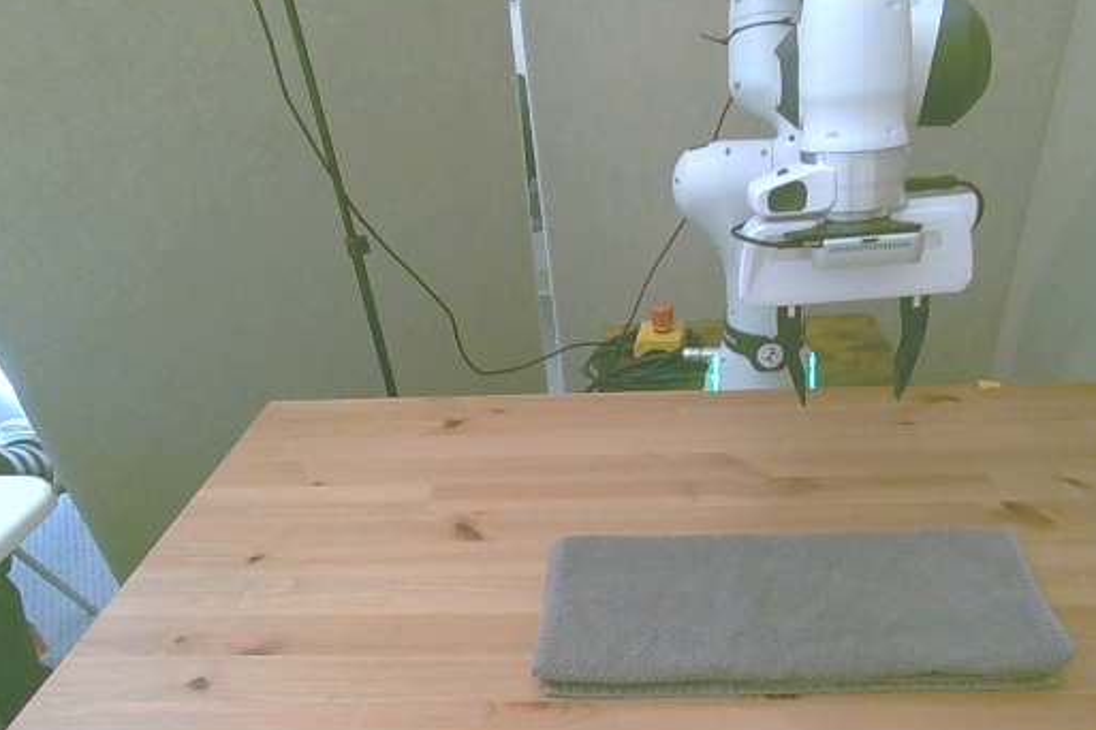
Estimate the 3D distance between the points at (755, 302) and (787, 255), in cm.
4.7
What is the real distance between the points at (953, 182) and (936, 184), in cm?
1.4
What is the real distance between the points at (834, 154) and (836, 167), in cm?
1.0
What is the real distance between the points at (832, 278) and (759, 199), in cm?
9.6
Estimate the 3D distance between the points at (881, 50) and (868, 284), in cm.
18.3
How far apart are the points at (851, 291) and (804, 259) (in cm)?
5.0
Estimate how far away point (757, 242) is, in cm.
68.8
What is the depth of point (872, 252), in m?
0.697
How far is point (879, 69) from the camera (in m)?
0.610
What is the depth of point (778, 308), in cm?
72.7
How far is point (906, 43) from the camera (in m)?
0.613
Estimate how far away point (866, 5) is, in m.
0.595
